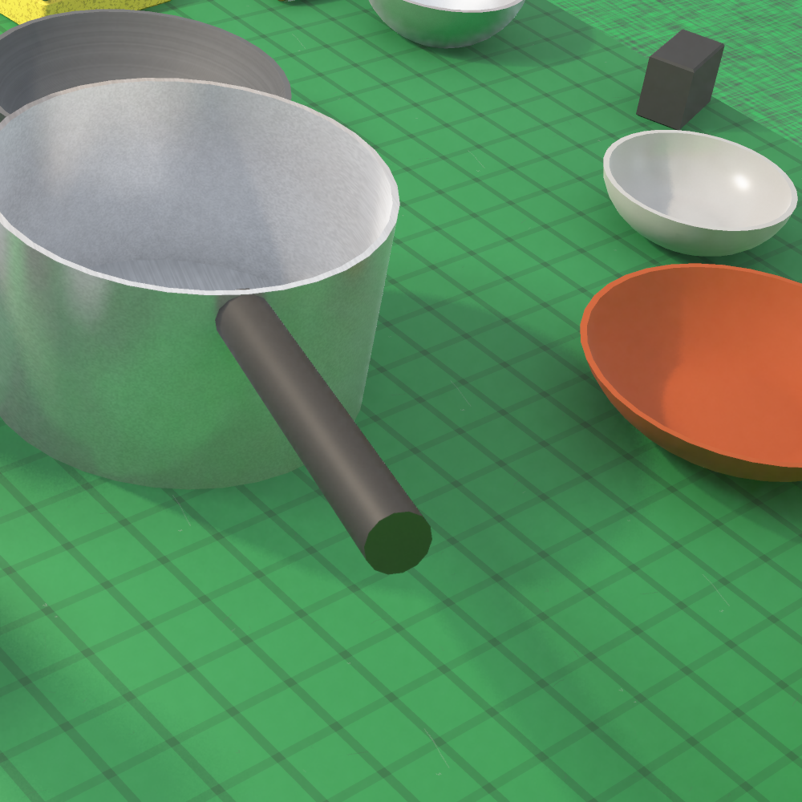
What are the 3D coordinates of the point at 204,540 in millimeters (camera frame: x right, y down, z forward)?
(-76, 54, 741)

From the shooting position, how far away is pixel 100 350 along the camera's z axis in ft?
2.381

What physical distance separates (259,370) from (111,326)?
0.079 metres

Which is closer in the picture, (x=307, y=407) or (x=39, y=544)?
(x=307, y=407)

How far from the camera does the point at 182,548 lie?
73.6cm

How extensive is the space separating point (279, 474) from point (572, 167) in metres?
0.322

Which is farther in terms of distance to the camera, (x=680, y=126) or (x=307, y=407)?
(x=680, y=126)

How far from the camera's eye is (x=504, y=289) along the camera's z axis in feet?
3.005

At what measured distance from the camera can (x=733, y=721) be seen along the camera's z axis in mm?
701

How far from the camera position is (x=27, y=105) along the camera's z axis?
802mm

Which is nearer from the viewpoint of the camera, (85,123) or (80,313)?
(80,313)

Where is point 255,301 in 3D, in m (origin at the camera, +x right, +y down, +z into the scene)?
(-0.054, -0.036, 0.706)

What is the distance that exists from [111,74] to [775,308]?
1.195ft

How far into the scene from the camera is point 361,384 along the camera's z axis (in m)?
0.804

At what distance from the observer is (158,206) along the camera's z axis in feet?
2.858

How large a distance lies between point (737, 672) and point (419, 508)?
143mm

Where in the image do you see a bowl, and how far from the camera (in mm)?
(697, 192), 1006 mm

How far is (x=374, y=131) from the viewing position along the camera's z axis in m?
1.024
